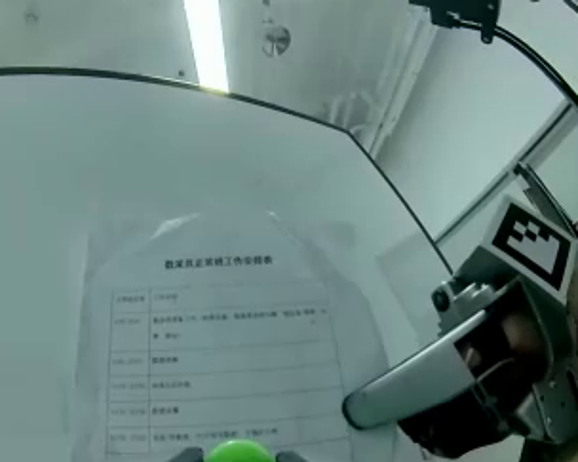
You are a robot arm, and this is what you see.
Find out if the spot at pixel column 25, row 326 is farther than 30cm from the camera no
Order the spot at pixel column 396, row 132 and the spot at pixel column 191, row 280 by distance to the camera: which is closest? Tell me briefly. The closer one is the spot at pixel column 191, row 280.
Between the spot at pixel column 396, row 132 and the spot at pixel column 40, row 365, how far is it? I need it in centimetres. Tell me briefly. Straight line: 364.0cm.
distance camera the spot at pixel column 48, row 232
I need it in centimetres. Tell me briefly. Roughly 18.1cm.
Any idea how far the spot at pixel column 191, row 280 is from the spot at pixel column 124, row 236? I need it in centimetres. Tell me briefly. ~6.8cm
